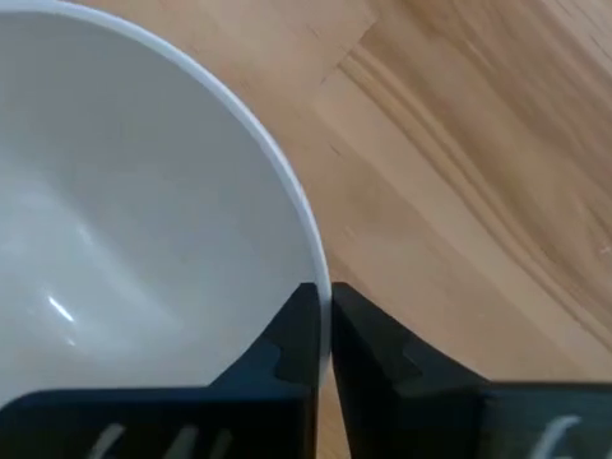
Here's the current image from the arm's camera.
**How far away from the viewer does the surface at (15, 246) sit?**
Approximately 5.3 in

**How far is the surface at (31, 339) to the surface at (15, 246)?**
Approximately 1.3 in

**Let me check the distance from the surface at (196, 295) to the surface at (575, 353).**
Approximately 6.2 in

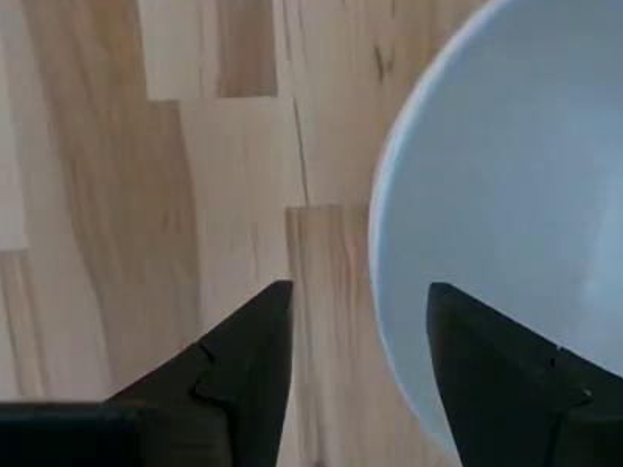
**How far away from the viewer does the surface at (331, 30) sit?**
Approximately 6.9 in

**How far is the surface at (11, 109) to the surface at (331, 30)?**
Approximately 4.4 in

**Let me check the distance from the surface at (302, 320) to the surface at (591, 208).**
Approximately 4.7 in

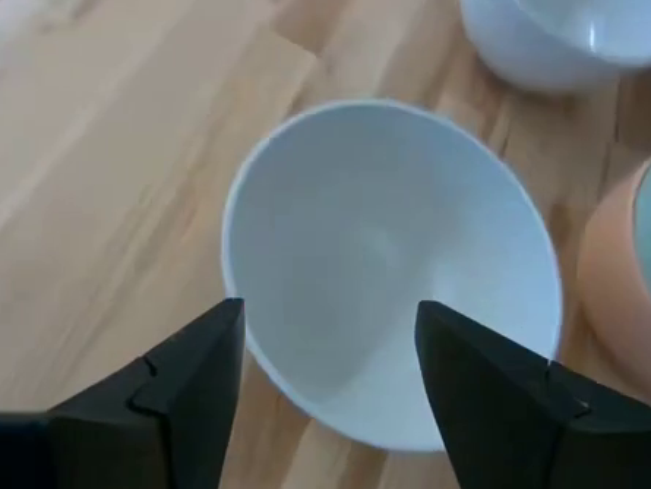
**How far away from the viewer does the surface at (186, 293) sit?**
Approximately 9.3 in

**How far is the surface at (125, 170) to the surface at (186, 293)?**
Approximately 3.0 in

**Let me check the distance from the surface at (603, 292) to the surface at (385, 198).**
Approximately 5.6 in

